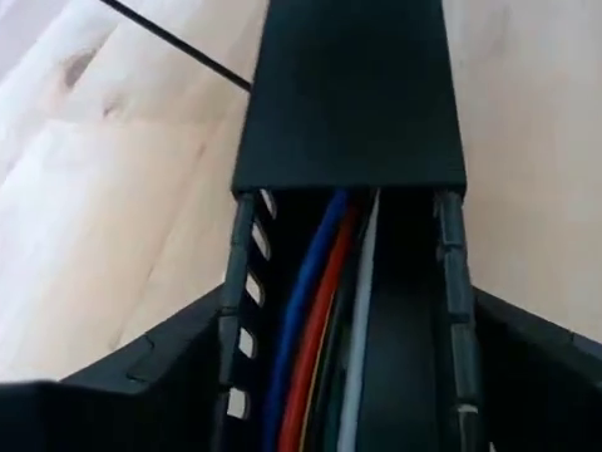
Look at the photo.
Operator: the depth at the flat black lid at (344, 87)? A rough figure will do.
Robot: Around 10 centimetres
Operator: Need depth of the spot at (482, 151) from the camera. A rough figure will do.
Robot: Around 14 centimetres
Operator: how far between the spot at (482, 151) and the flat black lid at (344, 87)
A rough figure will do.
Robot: Around 7 centimetres
